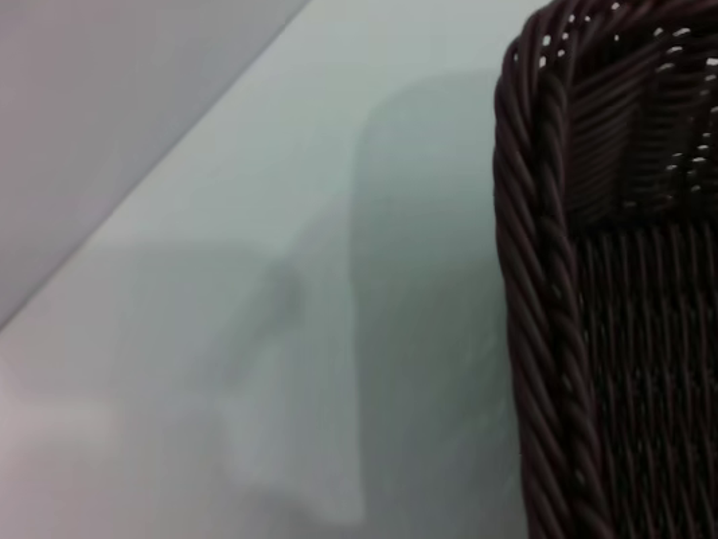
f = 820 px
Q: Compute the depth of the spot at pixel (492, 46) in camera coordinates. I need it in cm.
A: Approximately 31.3cm.
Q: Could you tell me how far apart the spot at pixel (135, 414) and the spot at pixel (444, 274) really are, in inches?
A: It's about 4.4in.
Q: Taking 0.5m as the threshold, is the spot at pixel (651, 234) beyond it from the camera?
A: no
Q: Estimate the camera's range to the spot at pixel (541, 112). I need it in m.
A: Roughly 0.194m.
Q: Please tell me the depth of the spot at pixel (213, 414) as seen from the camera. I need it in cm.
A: The spot at pixel (213, 414) sits about 26.1cm away.
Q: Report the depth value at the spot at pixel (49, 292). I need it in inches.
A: 10.8in.
